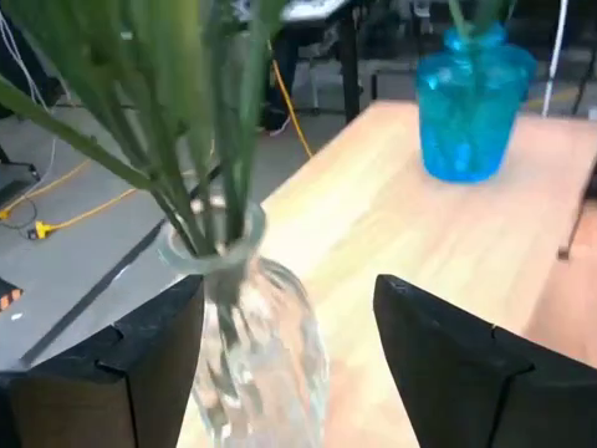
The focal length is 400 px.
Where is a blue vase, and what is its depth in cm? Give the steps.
Pixel: (475, 76)
Endpoints: (417, 83), (514, 118)
Size in the image = √((514 − 417)² + (118 − 83)²) = 103 px
Actual size ≈ 6.9 cm
Distance = focal length × actual size ÷ size in the image = 400 × 6.9 ÷ 103 = 26.8 cm
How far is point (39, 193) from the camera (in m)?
2.91
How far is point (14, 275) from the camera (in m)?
2.18
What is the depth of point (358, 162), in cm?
35.1
